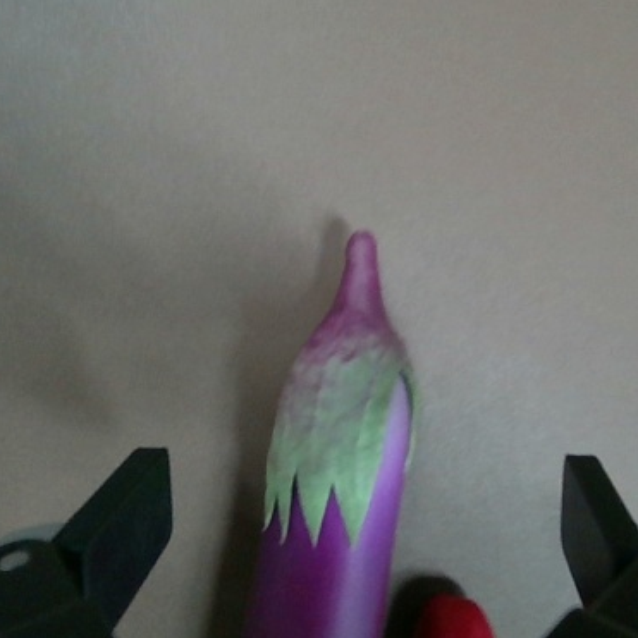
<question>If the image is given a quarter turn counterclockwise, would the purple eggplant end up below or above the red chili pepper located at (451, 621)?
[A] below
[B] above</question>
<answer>A</answer>
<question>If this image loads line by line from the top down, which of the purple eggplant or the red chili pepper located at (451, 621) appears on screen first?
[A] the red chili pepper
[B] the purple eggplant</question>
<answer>B</answer>
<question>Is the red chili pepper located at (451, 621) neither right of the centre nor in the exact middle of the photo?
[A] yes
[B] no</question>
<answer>B</answer>
